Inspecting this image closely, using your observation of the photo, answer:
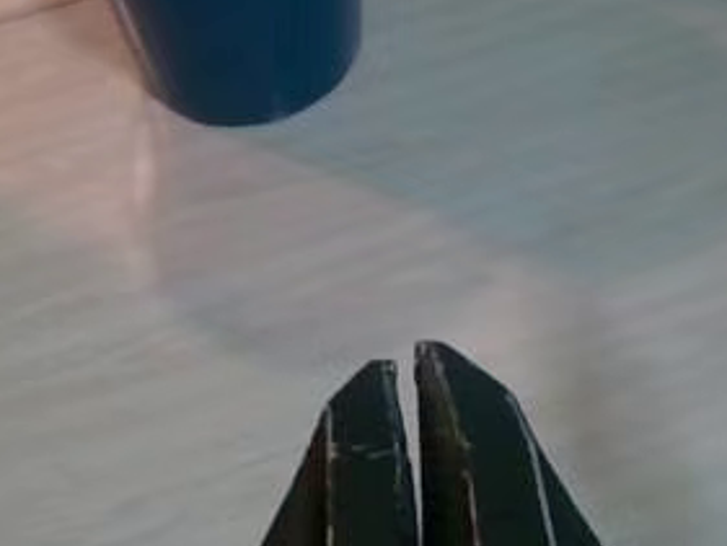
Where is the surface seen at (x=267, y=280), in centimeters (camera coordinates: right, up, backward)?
(-8.0, -0.6, -87.5)

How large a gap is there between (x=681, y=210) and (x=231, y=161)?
0.39 metres

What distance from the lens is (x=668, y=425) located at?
80.3cm

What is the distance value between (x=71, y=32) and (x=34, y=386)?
0.41m

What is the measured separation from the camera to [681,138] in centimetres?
92.3

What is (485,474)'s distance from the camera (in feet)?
0.27

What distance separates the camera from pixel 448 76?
3.216ft

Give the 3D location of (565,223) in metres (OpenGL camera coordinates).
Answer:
(0.165, 0.041, -0.886)

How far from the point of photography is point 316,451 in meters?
0.09

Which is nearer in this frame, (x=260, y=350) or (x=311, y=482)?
(x=311, y=482)

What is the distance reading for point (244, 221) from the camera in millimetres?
910

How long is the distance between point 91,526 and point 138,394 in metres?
0.11

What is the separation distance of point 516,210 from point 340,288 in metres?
0.16

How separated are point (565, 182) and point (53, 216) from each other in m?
0.45

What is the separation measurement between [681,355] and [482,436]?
0.78 meters

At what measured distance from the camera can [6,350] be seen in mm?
857

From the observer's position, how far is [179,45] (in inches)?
34.64

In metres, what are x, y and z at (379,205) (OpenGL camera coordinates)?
(0.012, 0.058, -0.907)

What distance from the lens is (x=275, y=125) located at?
966 millimetres

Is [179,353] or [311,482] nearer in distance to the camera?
[311,482]
